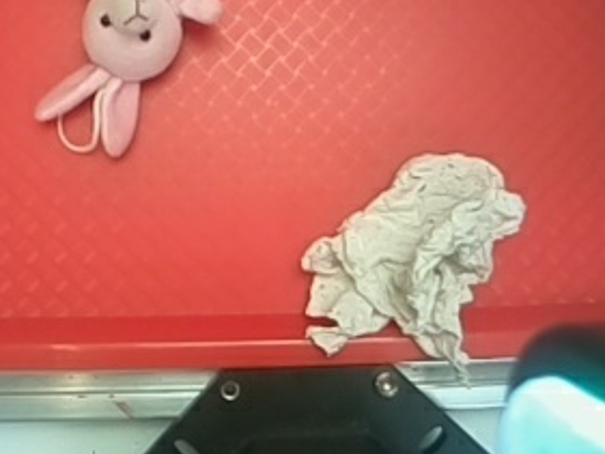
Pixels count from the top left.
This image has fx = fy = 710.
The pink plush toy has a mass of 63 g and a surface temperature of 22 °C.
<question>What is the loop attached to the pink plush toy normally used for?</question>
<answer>It is normally used for hanging or attaching the toy to something.</answer>
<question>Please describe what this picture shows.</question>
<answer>The picture shows a pink plush rabbit and a crumpled, off-white, paper-like item on a textured red tray, with part of a black gripper visible at the bottom edge.</answer>
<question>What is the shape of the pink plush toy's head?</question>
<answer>Approximately round.</answer>
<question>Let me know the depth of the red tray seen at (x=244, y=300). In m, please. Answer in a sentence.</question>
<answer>It's roughly 0.281 m from the lens.</answer>
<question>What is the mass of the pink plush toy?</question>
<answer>The mass of the pink plush toy is 63 g.</answer>
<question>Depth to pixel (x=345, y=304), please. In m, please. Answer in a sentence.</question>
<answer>It's roughly 0.266 m from the lens.</answer>
